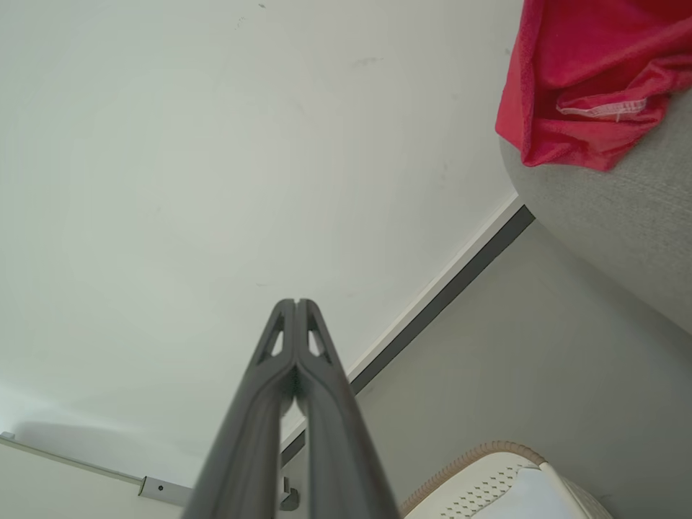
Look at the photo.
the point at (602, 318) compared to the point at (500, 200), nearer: the point at (602, 318)
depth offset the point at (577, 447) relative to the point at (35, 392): -300mm
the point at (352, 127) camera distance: 593mm
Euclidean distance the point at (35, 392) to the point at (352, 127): 983mm
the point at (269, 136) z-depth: 580mm
